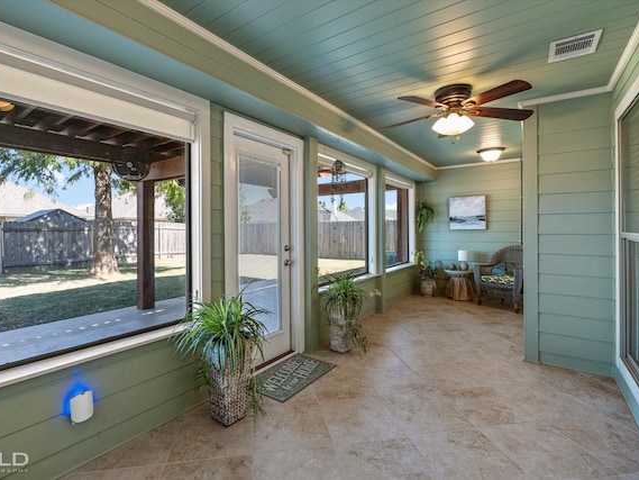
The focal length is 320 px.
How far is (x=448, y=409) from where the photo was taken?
7.40ft

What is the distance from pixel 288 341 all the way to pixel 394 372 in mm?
1066

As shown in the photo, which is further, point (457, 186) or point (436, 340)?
point (457, 186)

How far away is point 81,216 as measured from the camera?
1.86m

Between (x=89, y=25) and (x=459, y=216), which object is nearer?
(x=89, y=25)

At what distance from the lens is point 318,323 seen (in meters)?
3.49

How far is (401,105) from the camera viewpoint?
3111mm

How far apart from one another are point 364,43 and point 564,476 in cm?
267

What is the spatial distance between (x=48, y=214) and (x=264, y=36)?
162 centimetres

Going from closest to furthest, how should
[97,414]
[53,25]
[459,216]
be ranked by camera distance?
[53,25] → [97,414] → [459,216]

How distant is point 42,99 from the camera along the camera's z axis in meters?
1.57

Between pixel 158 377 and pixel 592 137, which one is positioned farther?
pixel 592 137

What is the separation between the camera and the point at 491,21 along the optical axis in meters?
1.88

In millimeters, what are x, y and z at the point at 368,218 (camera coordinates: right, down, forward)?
(731, -318, 4796)

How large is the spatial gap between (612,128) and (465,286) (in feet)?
10.9

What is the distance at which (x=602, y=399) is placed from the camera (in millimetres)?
2418

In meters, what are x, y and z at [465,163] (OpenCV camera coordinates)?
(2.62, -1.37, 5.83)

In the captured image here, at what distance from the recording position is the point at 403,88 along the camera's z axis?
2.74 m

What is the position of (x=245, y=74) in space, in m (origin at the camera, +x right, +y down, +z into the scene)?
(-0.51, -1.14, 2.19)

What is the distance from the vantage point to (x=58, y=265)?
178 cm

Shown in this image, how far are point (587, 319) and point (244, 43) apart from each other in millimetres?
3542

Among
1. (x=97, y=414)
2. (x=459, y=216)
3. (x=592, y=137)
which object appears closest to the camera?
(x=97, y=414)

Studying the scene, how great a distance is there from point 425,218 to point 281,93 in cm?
436
